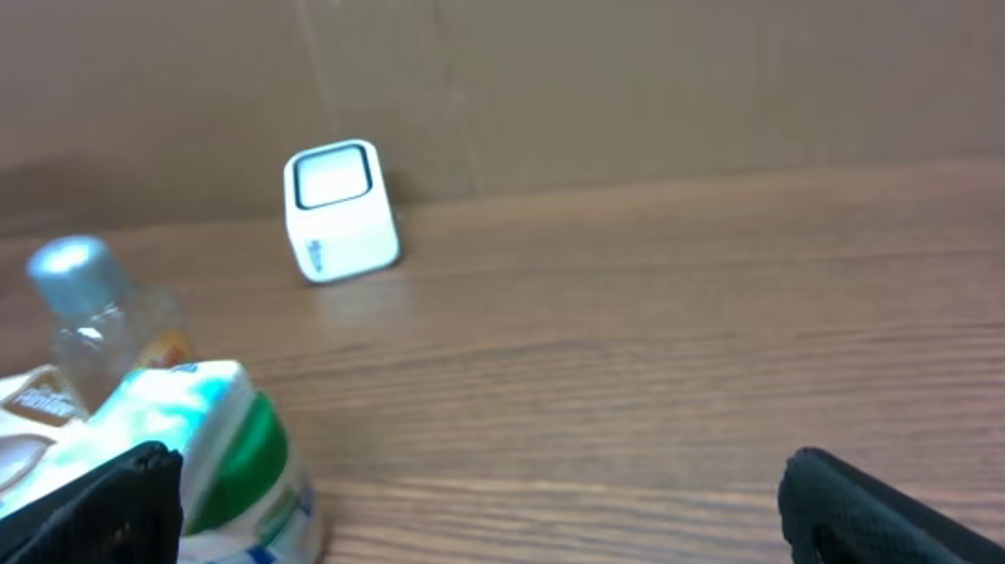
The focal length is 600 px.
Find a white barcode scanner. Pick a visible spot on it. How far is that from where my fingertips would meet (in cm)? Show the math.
Where the fingertips would meet: at (494, 477), depth ≈ 9.5 cm
White barcode scanner: at (340, 222), depth ≈ 51.9 cm
Ahead = object depth - fingertip depth = 51.9 - 9.5 = 42.4 cm
Right of the fingertips ≈ -13.5 cm
Down from the fingertips ≈ -6.6 cm
Total distance = √(ahead² + right² + down²) = √(42.4² + (-13.5)² + (-6.6)²) = 45.0 cm
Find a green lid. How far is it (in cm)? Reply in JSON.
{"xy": [253, 463], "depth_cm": 24.9}
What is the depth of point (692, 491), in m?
0.290
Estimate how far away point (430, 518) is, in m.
0.302
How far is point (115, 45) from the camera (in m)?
0.649
